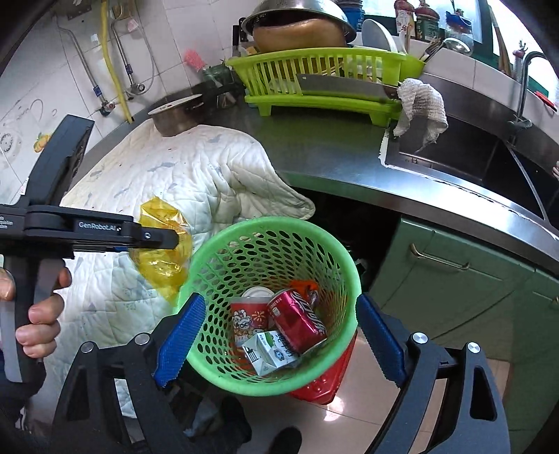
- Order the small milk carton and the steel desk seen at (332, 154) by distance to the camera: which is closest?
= small milk carton
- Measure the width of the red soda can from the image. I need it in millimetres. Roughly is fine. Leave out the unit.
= 66
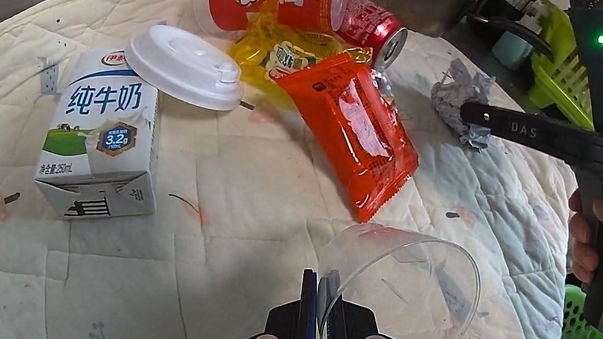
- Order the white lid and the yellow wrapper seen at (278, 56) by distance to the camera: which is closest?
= white lid
